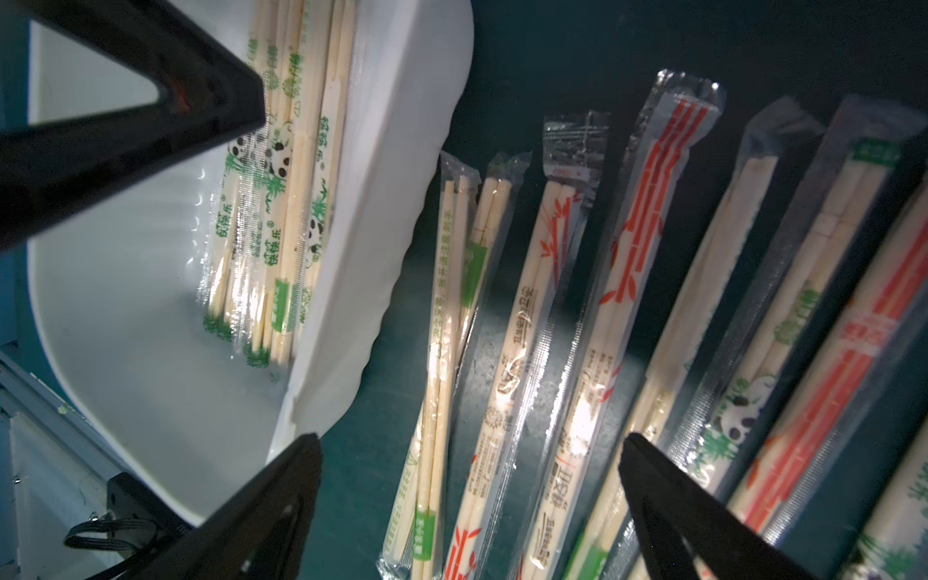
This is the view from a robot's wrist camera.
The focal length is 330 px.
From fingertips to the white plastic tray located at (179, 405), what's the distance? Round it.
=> about 16 centimeters
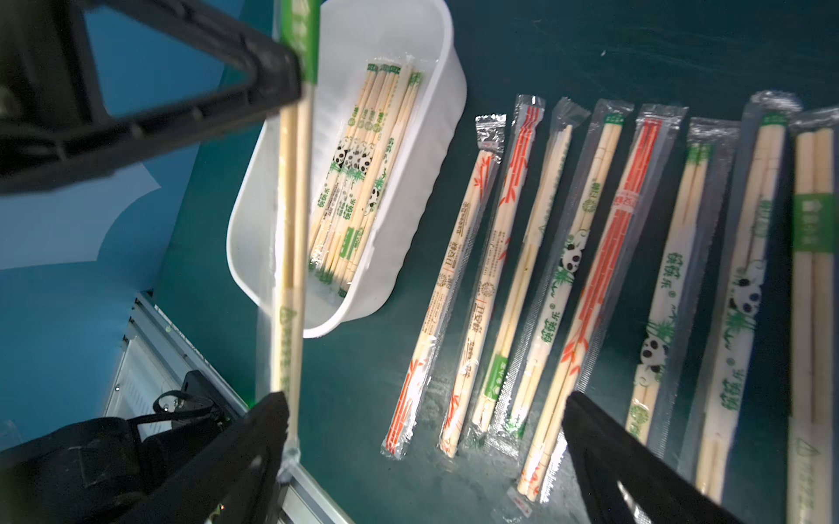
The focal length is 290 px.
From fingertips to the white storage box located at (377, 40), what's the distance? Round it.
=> about 32 centimeters
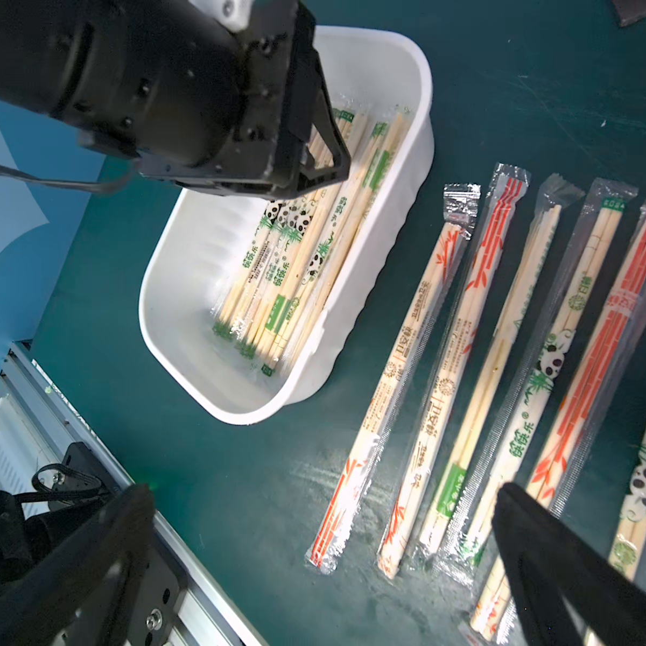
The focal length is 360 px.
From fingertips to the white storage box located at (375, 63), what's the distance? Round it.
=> about 26 centimeters
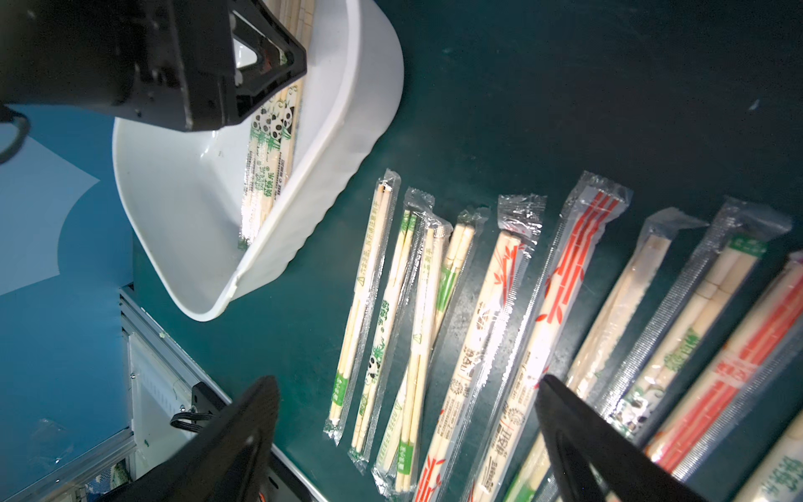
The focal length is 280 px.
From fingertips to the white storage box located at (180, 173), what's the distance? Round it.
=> about 27 centimeters
